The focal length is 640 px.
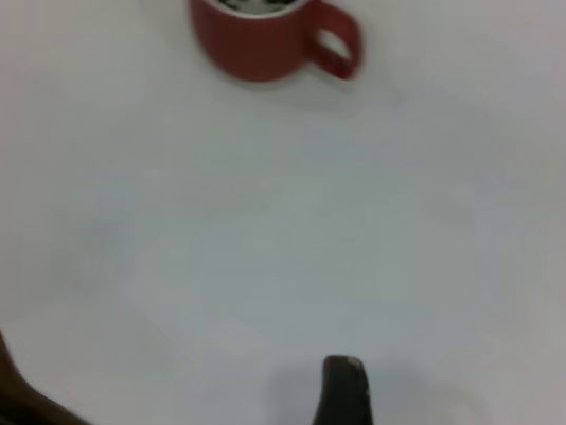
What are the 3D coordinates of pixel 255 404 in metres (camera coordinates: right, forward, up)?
(-0.018, 0.417, -0.125)

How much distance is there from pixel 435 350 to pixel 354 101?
0.600ft

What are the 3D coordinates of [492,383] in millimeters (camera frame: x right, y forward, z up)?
(137, 429, -112)

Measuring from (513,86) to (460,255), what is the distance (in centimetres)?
13.3

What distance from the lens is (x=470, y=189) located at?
0.46 metres

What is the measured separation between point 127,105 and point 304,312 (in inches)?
7.55

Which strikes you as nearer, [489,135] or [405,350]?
[405,350]

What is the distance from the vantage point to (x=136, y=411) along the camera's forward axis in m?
0.41

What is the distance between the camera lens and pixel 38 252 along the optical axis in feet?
1.41

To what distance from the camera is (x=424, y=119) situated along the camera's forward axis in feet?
1.54

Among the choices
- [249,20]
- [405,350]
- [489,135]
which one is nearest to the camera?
[249,20]

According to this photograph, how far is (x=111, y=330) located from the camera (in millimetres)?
422

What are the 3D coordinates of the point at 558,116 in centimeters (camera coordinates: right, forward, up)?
(19.7, 47.5, 6.9)

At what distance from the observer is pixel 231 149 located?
455mm

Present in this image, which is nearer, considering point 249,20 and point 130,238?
point 249,20

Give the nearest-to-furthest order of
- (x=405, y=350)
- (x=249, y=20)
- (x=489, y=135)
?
(x=249, y=20) < (x=405, y=350) < (x=489, y=135)

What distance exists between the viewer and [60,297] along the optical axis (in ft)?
1.39

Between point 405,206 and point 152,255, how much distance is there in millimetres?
178

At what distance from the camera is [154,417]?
0.41m

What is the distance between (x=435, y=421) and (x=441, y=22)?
0.933ft

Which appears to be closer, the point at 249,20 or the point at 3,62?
the point at 249,20

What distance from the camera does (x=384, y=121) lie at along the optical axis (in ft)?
1.53

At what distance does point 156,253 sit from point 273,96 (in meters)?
0.14
